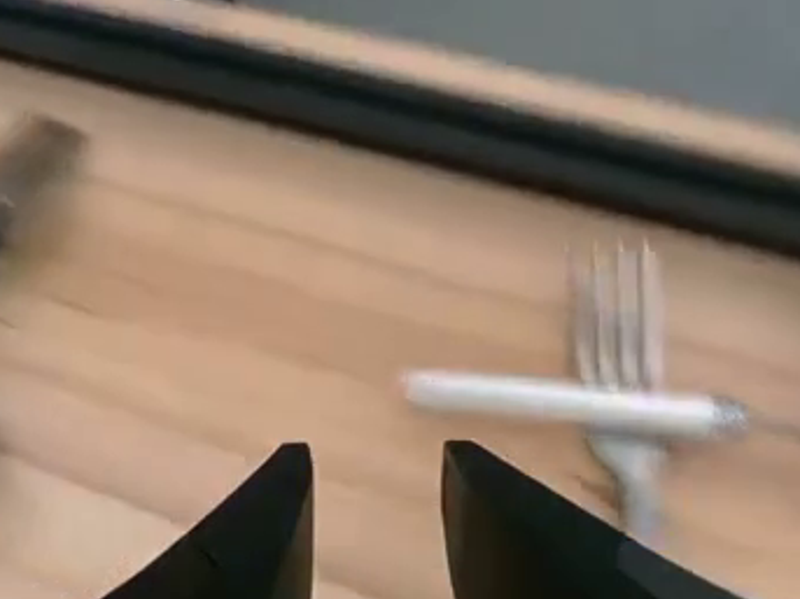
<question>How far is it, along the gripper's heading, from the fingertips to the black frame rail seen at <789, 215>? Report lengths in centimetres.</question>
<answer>12.4</answer>
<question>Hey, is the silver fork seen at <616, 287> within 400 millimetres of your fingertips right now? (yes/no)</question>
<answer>Yes.</answer>
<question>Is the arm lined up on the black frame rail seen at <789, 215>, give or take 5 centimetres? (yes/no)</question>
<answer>No.</answer>
